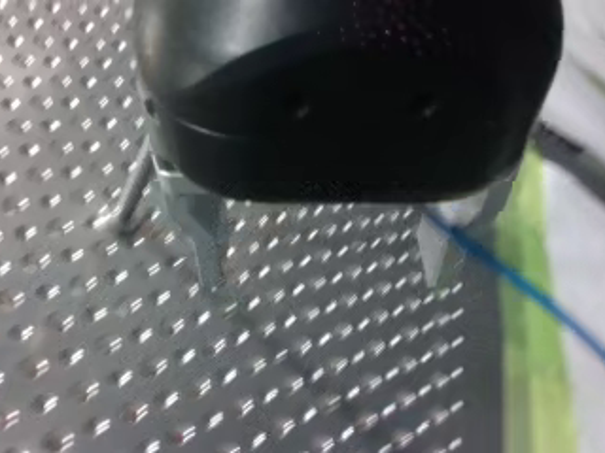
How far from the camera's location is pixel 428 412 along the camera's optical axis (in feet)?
0.93

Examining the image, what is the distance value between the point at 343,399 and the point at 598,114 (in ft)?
1.76

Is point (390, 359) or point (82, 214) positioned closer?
point (82, 214)

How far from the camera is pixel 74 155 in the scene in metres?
0.27

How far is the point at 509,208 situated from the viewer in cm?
43.5

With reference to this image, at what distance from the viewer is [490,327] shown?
345 mm

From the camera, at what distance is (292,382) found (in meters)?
0.26

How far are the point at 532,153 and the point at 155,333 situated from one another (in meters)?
0.38

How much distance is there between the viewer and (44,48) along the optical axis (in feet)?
0.98

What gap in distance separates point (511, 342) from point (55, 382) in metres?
0.26

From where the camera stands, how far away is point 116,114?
0.30 metres

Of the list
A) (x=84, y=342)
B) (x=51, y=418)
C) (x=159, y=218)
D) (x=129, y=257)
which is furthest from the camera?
(x=159, y=218)

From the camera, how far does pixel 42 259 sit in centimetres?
23.0

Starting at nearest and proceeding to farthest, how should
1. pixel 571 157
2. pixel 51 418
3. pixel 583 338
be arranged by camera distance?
pixel 51 418, pixel 583 338, pixel 571 157

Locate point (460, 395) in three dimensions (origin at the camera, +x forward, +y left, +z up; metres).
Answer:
(0.301, -0.082, -0.088)

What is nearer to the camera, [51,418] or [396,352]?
[51,418]

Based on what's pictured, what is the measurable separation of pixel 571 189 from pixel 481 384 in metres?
0.25

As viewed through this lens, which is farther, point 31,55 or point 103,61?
point 103,61

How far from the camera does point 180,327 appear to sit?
9.59 inches

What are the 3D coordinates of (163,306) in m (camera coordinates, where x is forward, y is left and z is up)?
(0.245, 0.060, -0.035)

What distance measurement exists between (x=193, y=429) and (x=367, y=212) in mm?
178

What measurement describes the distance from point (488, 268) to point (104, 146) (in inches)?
9.81

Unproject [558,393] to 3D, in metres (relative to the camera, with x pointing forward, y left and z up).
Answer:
(0.342, -0.151, -0.099)
